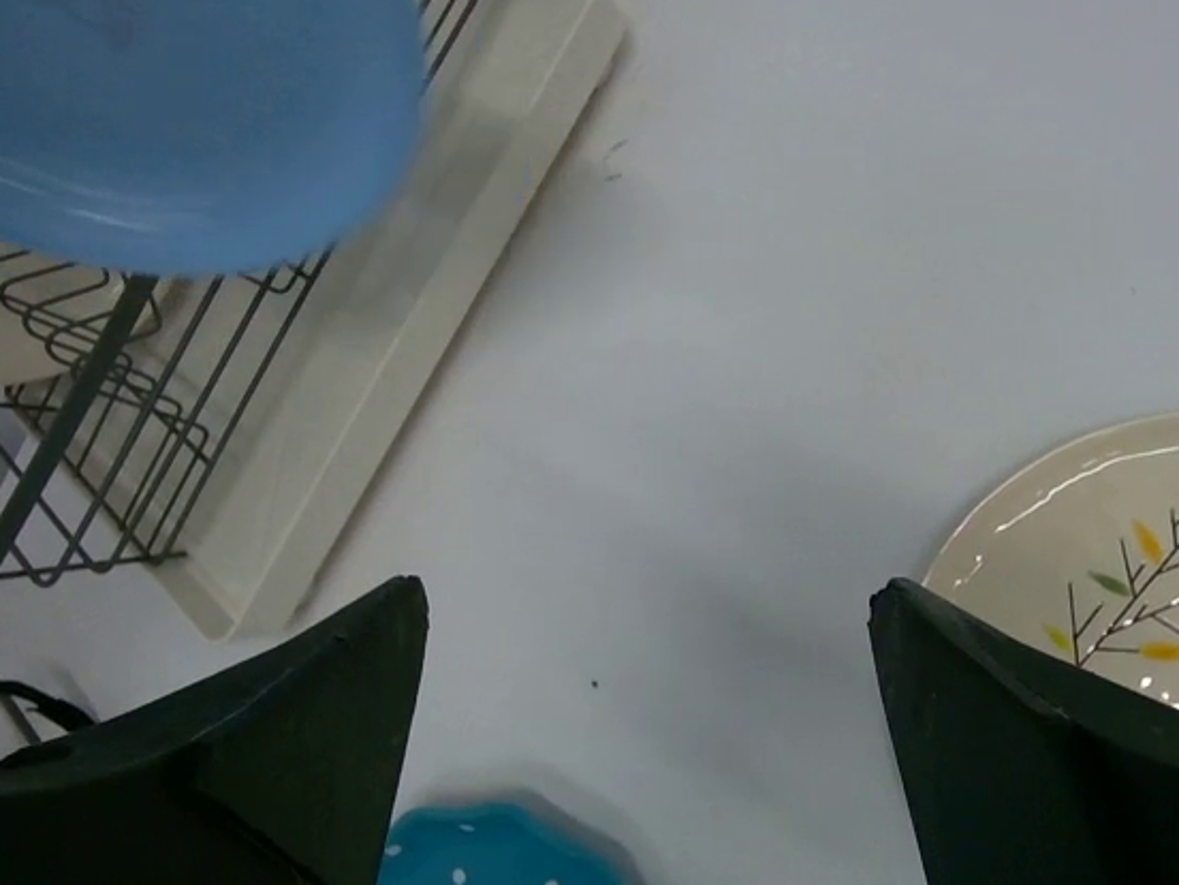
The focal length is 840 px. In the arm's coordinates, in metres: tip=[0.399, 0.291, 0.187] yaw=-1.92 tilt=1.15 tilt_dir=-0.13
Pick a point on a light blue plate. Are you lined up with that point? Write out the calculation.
Light blue plate: at (189, 112)
Spot straight below the gripper: (877, 644)
Gap right in the picture ≈ -0.162 m
Gap up in the picture ≈ 0.159 m
Picture right, in the arm's axes = (cos(yaw), sin(yaw)) = (cos(-1.92), sin(-1.92)) = (-0.342, -0.940)
Picture up, in the arm's axes = (-sin(yaw), cos(yaw)) = (0.940, -0.342)
Move = gap right * picture right + gap up * picture up = -0.162 * (-0.342, -0.940) + 0.159 * (0.940, -0.342) = (0.205, 0.098) m
Target = tip + move = (0.399, 0.291) + (0.205, 0.098) = (0.604, 0.389) m
Length of the move = sqrt(0.205^2 + 0.098^2) = 0.227 m
Lined up (within 0.02 m)? 0.227 >= 0.02, so no
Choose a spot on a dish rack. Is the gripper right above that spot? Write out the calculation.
Dish rack: at (223, 432)
Spot straight below the gripper: (877, 644)
Gap right in the picture ≈ -0.349 m
Gap up in the picture ≈ 0.125 m
Picture right, in the arm's axes = (cos(yaw), sin(yaw)) = (cos(-1.92), sin(-1.92)) = (-0.342, -0.940)
Picture up, in the arm's axes = (-sin(yaw), cos(yaw)) = (0.940, -0.342)
Move = gap right * picture right + gap up * picture up = -0.349 * (-0.342, -0.940) + 0.125 * (0.940, -0.342) = (0.237, 0.285) m
Target = tip + move = (0.399, 0.291) + (0.237, 0.285) = (0.636, 0.576) m
Length of the move = sqrt(0.237^2 + 0.285^2) = 0.371 m
Lined up (within 0.02 m)? 0.371 >= 0.02, so no
